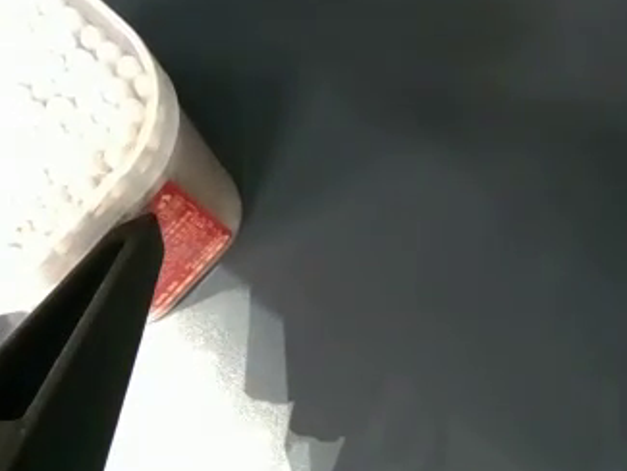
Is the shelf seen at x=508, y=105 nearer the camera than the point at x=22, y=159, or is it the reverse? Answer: The point at x=22, y=159.
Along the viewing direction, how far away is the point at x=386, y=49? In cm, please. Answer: ~19.7 centimetres.
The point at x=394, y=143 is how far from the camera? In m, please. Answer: ~0.190 metres.
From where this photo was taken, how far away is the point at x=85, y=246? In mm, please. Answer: ~127 millimetres.
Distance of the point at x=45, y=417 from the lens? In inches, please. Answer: ~3.3 inches.
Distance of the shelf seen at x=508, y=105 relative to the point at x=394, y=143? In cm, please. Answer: ~3.7 centimetres.
